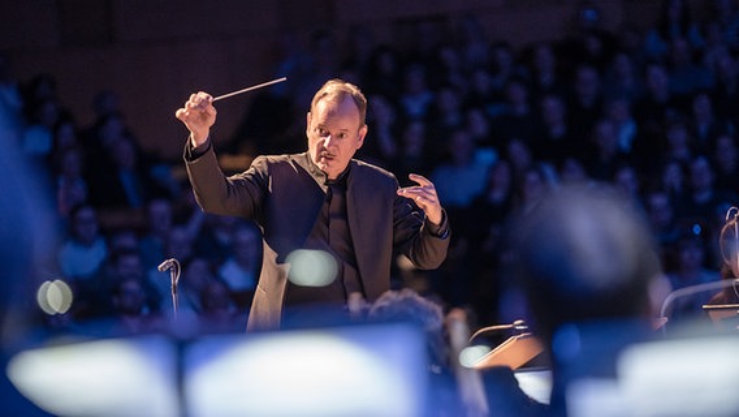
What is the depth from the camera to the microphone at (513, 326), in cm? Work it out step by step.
Edge pixels: (468, 339), (528, 326)
Real size parallel to the image plane ≈ 17.2 cm
Apparent size = √((528 − 468)² + (339 − 326)²) = 61 px
Focal length ≈ 2560 px
Distance = focal length × real size / apparent size = 2560 × 17.2 / 61 = 721.8 cm
